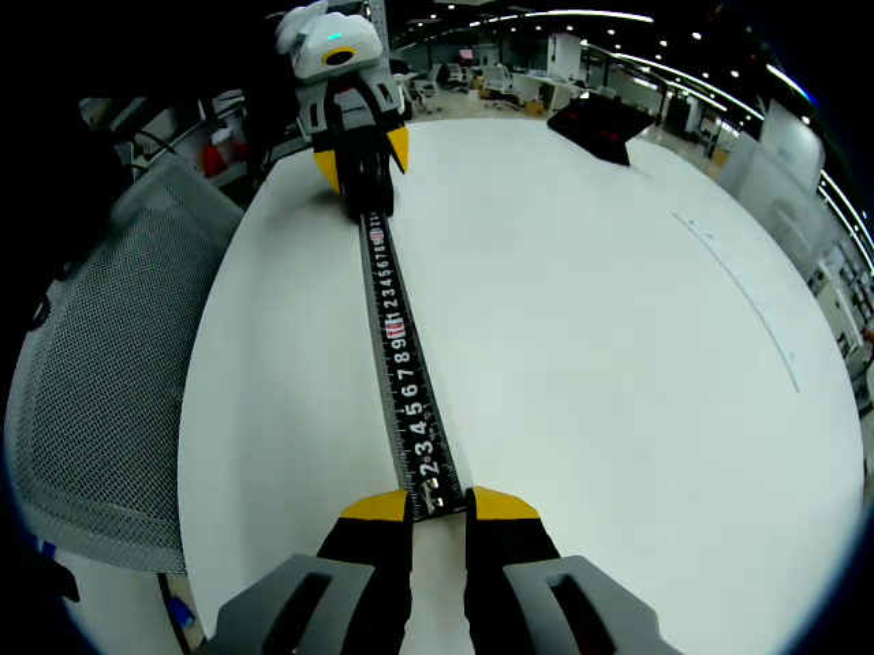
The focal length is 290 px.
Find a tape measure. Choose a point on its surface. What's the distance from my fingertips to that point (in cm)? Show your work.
Where the fingertips would meet: at (449, 478), depth ≈ 12.5 cm
Tape measure: at (419, 446), depth ≈ 12.9 cm
Ahead = object depth - fingertip depth = 12.9 - 12.5 = 0.4 cm
Right of the fingertips ≈ -1.4 cm
Down from the fingertips ≈ -1.5 cm
Straight-line distance = √(ahead² + right² + down²) = √(0.4² + (-1.4)² + (-1.5)²) = 2.1 cm
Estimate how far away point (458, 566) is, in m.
0.103
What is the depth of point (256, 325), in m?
0.189
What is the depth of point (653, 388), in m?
0.144
